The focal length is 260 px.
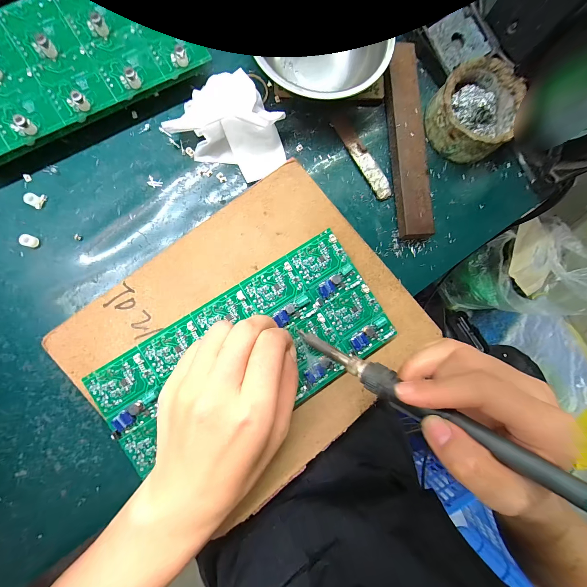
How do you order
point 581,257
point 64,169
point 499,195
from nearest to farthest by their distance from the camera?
point 64,169 → point 499,195 → point 581,257

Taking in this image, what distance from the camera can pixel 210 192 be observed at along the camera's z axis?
24.8 centimetres

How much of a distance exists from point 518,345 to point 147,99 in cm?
90.0

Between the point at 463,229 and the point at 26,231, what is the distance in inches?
15.93

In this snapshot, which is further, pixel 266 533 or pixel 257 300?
pixel 266 533

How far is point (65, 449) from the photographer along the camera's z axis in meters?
0.216

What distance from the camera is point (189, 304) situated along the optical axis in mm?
222

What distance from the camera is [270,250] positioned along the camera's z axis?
0.232 meters

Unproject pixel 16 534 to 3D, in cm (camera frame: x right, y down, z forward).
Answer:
(-21.7, 18.9, 20.7)

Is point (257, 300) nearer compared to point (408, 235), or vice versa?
point (257, 300)

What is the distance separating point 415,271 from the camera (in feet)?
0.866

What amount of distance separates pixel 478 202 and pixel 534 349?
63.9 centimetres

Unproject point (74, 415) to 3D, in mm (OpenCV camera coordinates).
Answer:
(-182, 101, 219)

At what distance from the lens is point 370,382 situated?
0.170 meters

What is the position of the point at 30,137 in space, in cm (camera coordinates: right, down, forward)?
(-21.2, -12.6, 21.3)

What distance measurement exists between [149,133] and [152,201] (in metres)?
0.065

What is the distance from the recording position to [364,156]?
0.264 meters

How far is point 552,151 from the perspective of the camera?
0.260 metres

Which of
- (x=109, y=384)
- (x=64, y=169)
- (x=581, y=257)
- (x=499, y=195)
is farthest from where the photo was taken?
(x=581, y=257)

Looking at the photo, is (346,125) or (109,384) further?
(346,125)

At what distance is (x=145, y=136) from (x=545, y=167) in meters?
0.397

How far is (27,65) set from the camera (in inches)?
8.47

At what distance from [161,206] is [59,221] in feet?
0.281
